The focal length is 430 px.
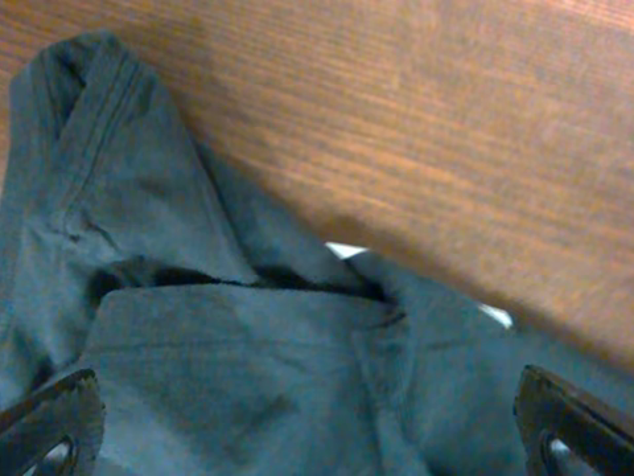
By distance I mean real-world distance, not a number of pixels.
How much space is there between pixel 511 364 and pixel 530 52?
0.440ft

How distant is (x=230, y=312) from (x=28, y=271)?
92 millimetres

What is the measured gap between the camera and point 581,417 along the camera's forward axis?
7.3 centimetres

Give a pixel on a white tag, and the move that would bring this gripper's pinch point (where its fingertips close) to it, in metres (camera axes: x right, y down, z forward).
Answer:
[344, 249], offset (0.013, -0.029, 0.080)

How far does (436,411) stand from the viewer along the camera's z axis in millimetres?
169

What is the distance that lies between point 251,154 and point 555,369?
15.4cm

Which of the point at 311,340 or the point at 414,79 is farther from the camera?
the point at 414,79

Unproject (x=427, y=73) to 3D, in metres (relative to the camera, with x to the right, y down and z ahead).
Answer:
(0.049, -0.072, 0.189)

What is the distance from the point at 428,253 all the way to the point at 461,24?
0.336ft

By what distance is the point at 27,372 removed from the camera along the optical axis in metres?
0.181

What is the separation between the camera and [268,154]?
188 mm

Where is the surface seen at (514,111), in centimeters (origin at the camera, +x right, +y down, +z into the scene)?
(8.6, -5.5, 18.8)

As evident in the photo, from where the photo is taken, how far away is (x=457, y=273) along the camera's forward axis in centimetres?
18.5

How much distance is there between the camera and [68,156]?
0.563 ft

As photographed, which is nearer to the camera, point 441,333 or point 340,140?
point 441,333

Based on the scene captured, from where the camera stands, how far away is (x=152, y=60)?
19.1 cm

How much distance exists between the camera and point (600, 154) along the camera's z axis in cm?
18.6
